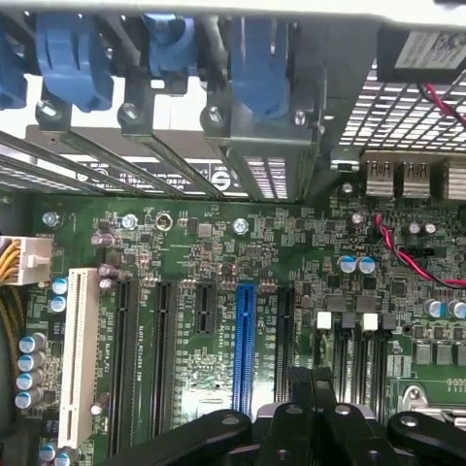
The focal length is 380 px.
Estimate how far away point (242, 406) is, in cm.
19.1
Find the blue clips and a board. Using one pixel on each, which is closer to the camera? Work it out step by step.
Blue clips: pixel (70, 49), depth ≈ 7.8 cm
Board: pixel (273, 282), depth ≈ 19.9 cm
Compare the depths: 7.8 < 19.9
Closer to the camera: blue clips
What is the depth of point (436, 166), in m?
0.181
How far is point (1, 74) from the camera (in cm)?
8.2
